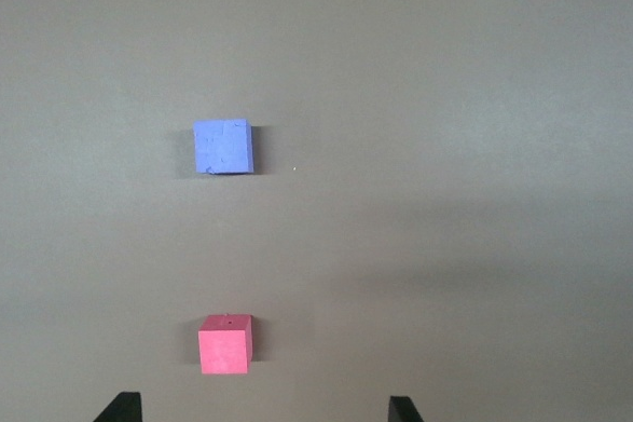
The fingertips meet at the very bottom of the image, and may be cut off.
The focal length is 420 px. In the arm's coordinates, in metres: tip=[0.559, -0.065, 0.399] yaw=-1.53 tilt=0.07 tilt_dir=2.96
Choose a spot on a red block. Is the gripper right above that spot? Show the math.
Red block: pixel (225, 338)
Going straight down, the gripper lands at: (289, 260)
Gap right in the picture ≈ -0.082 m
Gap up in the picture ≈ -0.089 m
Picture right, in the arm's axes = (cos(yaw), sin(yaw)) = (cos(-1.53), sin(-1.53)) = (0.041, -0.999)
Picture up, in the arm's axes = (-sin(yaw), cos(yaw)) = (0.999, 0.041)
Move = gap right · picture right + gap up · picture up = -0.082 · (0.041, -0.999) + (-0.089) · (0.999, 0.041) = (-0.092, 0.078) m
Target = tip + move = (0.559, -0.065) + (-0.092, 0.078) = (0.467, 0.013) m
Distance to move = √((-0.092)² + 0.078²) = 0.121 m
Lined up (within 0.02 m)? 0.121 ≥ 0.02, so no
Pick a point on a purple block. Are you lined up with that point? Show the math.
Purple block: pixel (222, 140)
Going straight down, the gripper lands at: (289, 260)
Gap right in the picture ≈ -0.072 m
Gap up in the picture ≈ 0.150 m
Picture right, in the arm's axes = (cos(yaw), sin(yaw)) = (cos(-1.53), sin(-1.53)) = (0.041, -0.999)
Picture up, in the arm's axes = (-sin(yaw), cos(yaw)) = (0.999, 0.041)
Move = gap right · picture right + gap up · picture up = -0.072 · (0.041, -0.999) + 0.150 · (0.999, 0.041) = (0.147, 0.078) m
Target = tip + move = (0.559, -0.065) + (0.147, 0.078) = (0.706, 0.013) m
Distance to move = √(0.147² + 0.078²) = 0.166 m
Lined up (within 0.02 m)? 0.166 ≥ 0.02, so no
